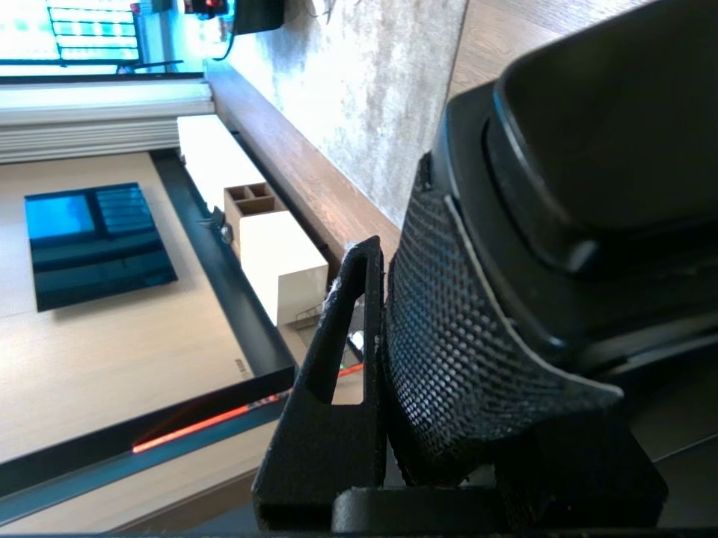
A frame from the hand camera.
### What depth does the camera see pixel (163, 58) at?
~467 cm

### What's the depth to pixel (98, 282)?
~285 cm

### Checking: how far is pixel (167, 171) from my camera right now?
~393 cm

### Check if pixel (81, 128) is closer to camera than pixel (301, 33).
No

### What's the camera depth reading for pixel (36, 267)?
~285 cm

### please estimate depth for pixel (342, 114)
~241 cm

### how far is pixel (98, 282) from pixel (342, 114) in real life
~172 cm

